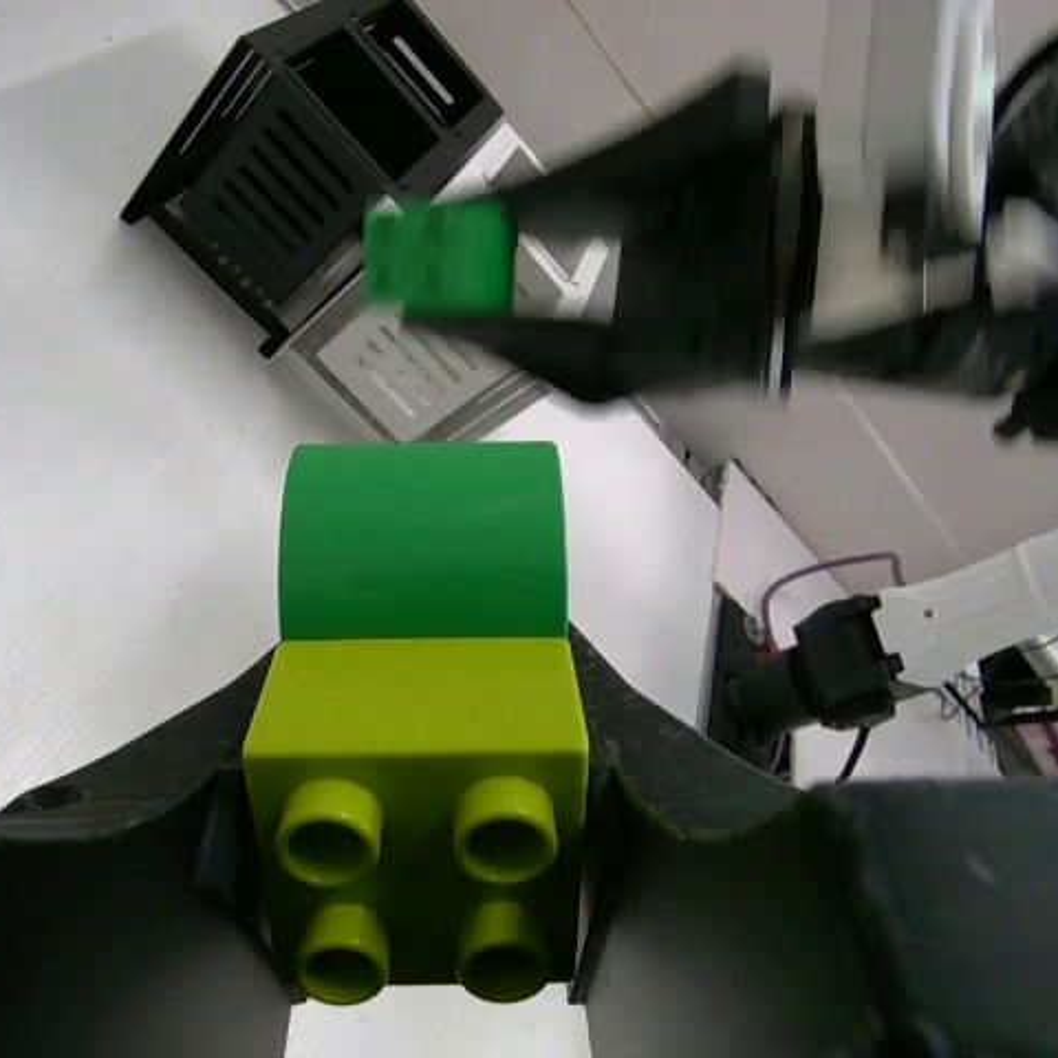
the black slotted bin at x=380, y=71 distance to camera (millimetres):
459
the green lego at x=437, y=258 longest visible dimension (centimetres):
5.1
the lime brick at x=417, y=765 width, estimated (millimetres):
34
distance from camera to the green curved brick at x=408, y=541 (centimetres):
9.5
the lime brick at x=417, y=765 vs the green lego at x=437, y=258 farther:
green lego
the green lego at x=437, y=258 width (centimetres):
3.5
